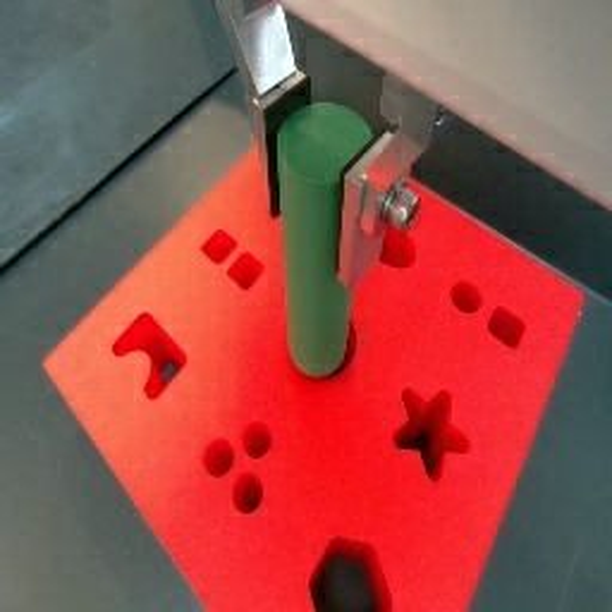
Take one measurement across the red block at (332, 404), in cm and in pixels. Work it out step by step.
Actual span ≈ 24.1 cm
Edges: (92, 313), (516, 475)
Span in the image = √((516 - 92)² + (475 - 313)²) = 454 px
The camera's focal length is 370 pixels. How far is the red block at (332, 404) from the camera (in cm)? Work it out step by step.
Distance from the camera = focal length × actual span / span in the image = 370 × 24.1 / 454 = 19.6 cm
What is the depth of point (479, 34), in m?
0.065
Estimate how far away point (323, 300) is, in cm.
15.0
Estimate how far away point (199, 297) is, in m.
0.227
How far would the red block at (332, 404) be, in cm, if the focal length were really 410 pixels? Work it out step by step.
Distance from the camera = focal length × actual span / span in the image = 410 × 24.1 / 454 = 21.8 cm
